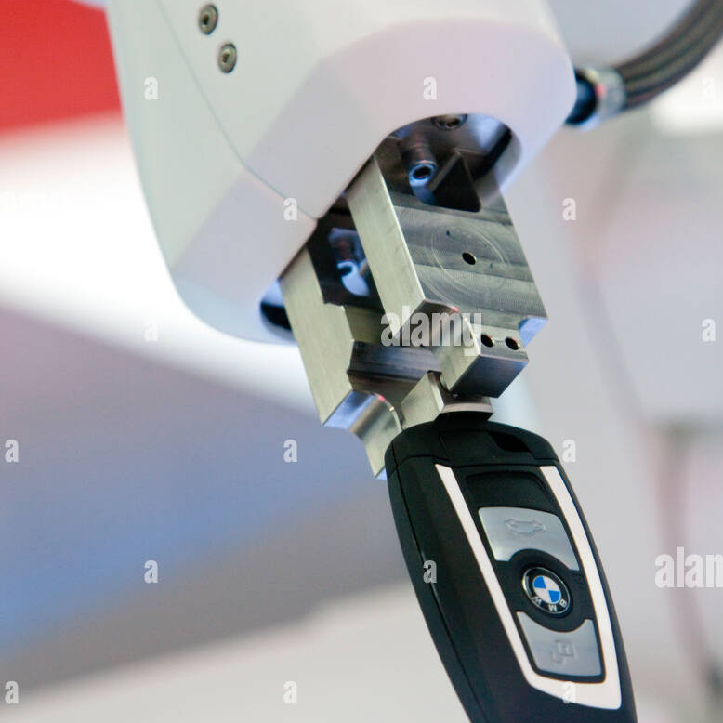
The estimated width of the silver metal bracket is 5.2 cm.
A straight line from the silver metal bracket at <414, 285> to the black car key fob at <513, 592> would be 6.5 cm long.
